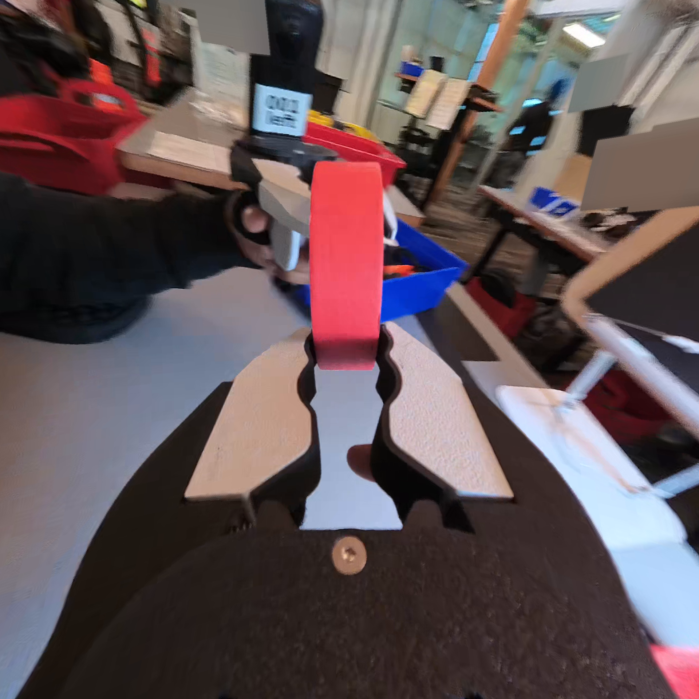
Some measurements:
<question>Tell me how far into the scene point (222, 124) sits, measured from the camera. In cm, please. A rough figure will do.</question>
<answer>101 cm</answer>
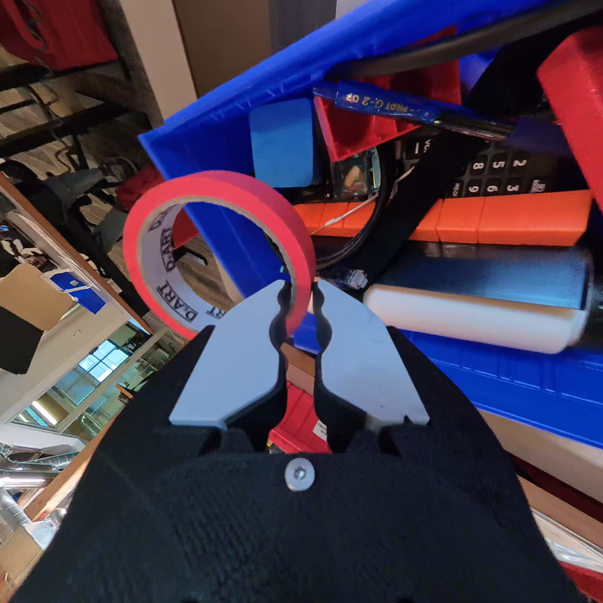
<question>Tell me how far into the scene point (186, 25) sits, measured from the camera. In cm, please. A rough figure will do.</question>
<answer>20 cm</answer>
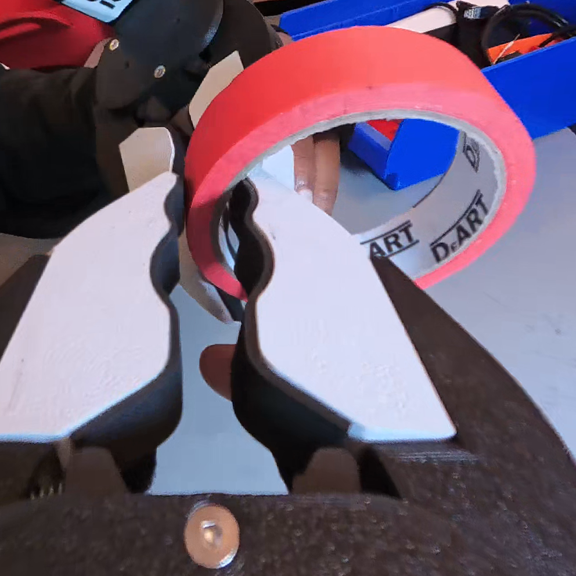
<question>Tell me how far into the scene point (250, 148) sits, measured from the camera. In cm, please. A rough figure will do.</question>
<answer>10 cm</answer>
